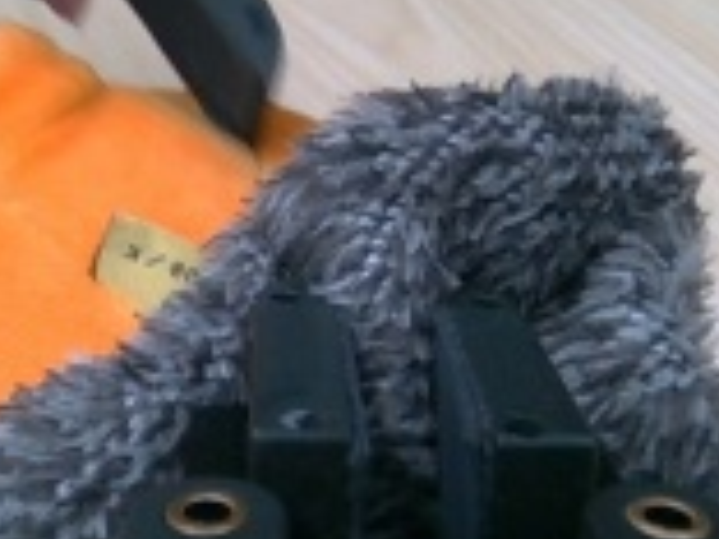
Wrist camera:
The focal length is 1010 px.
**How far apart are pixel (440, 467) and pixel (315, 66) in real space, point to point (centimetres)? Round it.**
About 26 centimetres apart.

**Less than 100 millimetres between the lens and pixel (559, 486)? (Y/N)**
Y

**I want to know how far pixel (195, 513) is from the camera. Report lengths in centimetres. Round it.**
Somewhere near 7 centimetres.

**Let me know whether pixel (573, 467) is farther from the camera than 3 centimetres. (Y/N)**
Y

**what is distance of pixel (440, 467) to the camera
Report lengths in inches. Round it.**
Pixel (440, 467) sits about 3 inches away.

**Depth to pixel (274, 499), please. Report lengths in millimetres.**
Somewhere near 68 millimetres.

